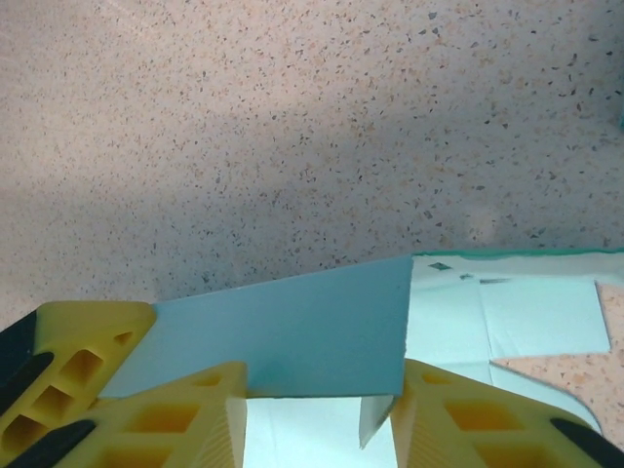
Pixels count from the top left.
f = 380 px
The camera is separated from the spot at (x=426, y=105) by 8 inches.
From the look of it, the spot at (x=538, y=369) is 7 inches from the camera.
The spot at (x=454, y=402) has a depth from the camera of 3 inches.
Looking through the camera, the spot at (x=139, y=274) is about 13 inches away.
